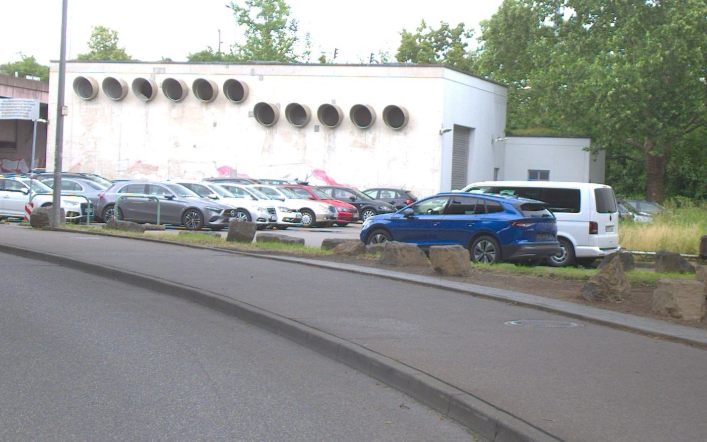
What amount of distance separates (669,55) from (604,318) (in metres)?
63.2

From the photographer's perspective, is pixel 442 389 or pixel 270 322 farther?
pixel 270 322

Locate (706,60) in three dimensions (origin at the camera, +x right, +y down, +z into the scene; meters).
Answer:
(16.13, -7.27, 77.91)

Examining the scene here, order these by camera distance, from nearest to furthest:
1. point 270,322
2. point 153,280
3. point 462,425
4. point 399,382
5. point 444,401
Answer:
point 462,425
point 444,401
point 399,382
point 270,322
point 153,280

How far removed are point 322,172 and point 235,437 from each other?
216ft

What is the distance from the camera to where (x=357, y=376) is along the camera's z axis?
1268cm

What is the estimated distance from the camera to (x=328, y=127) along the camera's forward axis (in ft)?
248

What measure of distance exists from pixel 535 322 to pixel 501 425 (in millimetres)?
6101

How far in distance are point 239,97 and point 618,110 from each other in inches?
676

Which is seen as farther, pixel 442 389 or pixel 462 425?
pixel 442 389

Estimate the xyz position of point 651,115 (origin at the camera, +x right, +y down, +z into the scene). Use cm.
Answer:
(1395, -488, 7983)

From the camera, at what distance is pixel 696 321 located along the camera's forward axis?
1728 cm

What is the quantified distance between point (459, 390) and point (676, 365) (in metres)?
2.47

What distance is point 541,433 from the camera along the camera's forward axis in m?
9.23

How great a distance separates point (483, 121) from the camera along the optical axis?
255 feet

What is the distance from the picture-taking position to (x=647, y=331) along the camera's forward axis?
15.4 m

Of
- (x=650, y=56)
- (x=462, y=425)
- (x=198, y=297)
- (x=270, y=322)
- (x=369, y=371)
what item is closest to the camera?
(x=462, y=425)

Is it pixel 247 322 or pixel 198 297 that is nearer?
pixel 247 322

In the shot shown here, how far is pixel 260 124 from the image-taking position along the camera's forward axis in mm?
76452

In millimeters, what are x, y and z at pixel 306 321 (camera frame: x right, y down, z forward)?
(-426, 907, 15396)

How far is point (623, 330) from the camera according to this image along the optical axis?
51.0 ft

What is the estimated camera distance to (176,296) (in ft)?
65.5

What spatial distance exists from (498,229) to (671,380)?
967 inches
